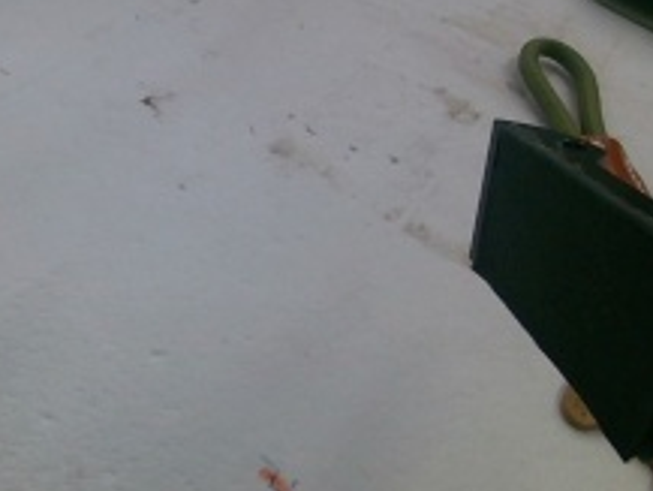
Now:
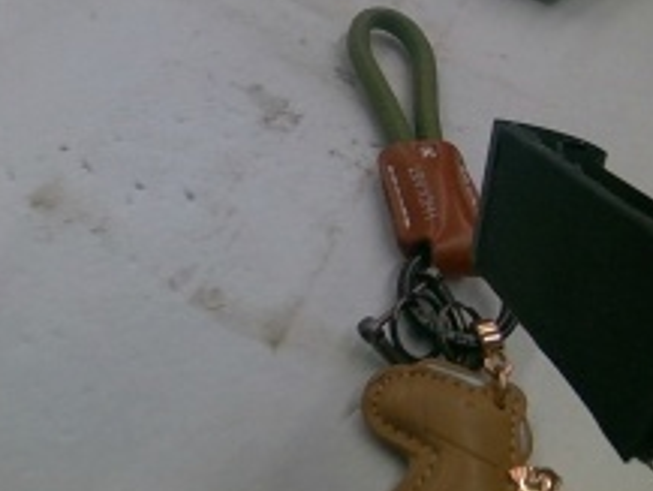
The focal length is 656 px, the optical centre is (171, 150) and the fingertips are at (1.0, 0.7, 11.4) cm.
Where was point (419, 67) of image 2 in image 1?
[583, 87]
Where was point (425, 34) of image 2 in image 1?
[588, 63]
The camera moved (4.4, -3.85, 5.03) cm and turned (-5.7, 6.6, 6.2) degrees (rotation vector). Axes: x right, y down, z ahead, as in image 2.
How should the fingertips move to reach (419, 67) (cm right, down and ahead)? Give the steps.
Match in image 1: (583, 87)
Lens distortion: small
With the camera's turn undone = (583, 87) rotated by (5.7, -6.6, -6.2) degrees = (478, -12)
Shift in y = -12 − 67 = -79 px
Pixels from centre = -12 − 150 = -162 px
Depth = (focal length × move down − pixels from centre × move ahead) ÷ shift = (656 × (-3.85) − (-162) × 5.03) ÷ (-79) = (-2525.6 − (-814.86)) ÷ (-79) = -1710.74 ÷ (-79) = 21.7 cm
Right of the camera = (x − centre x) × depth ÷ focal length = (419 − 171) × 21.7 ÷ 656 = 8.2 cm
Down from the camera = (y − centre y) × depth ÷ focal length = (67 − 150) × 21.7 ÷ 656 = -2.7 cm
From the fingertips = (right, down, depth) − fingertips = (8.2, -2.7, 21.7) − (1.0, 0.7, 11.4) = (7.2, -3.4, 10.3) cm
Would the fingertips close on that exact spot? no
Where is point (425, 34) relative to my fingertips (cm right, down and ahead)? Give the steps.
Match in image 1: (588, 63)
Lens distortion: small
With the camera's turn undone = (588, 63) rotated by (5.7, -6.6, -6.2) degrees = (482, -36)
Shift in y = -36 − 34 = -70 px
Pixels from centre = -36 − 150 = -186 px
Depth = (focal length × move down − pixels from centre × move ahead) ÷ shift = (656 × (-3.85) − (-186) × 5.03) ÷ (-70) = (-2525.6 − (-935.58)) ÷ (-70) = -1590.02 ÷ (-70) = 22.7 cm
Right of the camera = (x − centre x) × depth ÷ focal length = (425 − 171) × 22.7 ÷ 656 = 8.8 cm
Down from the camera = (y − centre y) × depth ÷ focal length = (34 − 150) × 22.7 ÷ 656 = -4.0 cm
From the fingertips = (right, down, depth) − fingertips = (8.8, -4.0, 22.7) − (1.0, 0.7, 11.4) = (7.8, -4.7, 11.3) cm
Would the fingertips close on that exact spot? no
